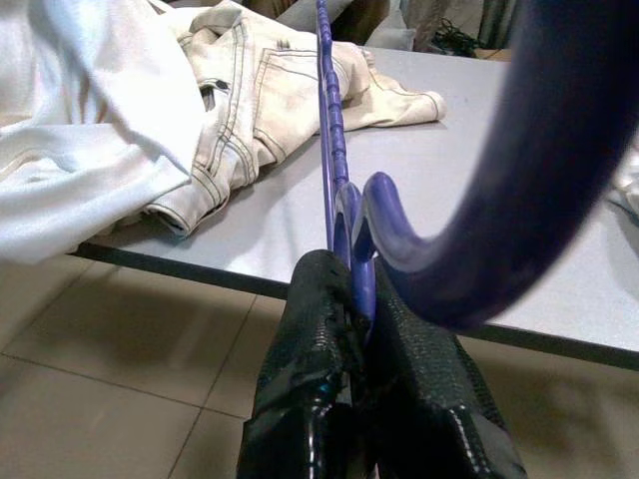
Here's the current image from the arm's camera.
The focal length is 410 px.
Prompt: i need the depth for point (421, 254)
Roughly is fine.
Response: 7 cm

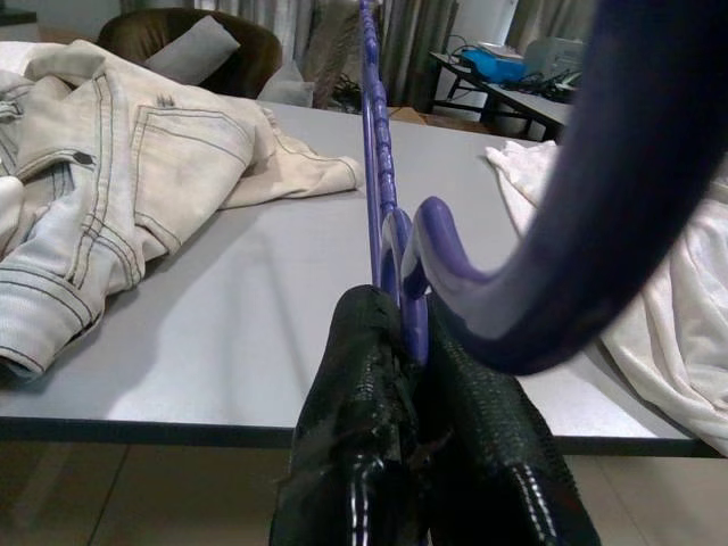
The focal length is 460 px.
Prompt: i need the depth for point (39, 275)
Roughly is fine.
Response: 19 cm

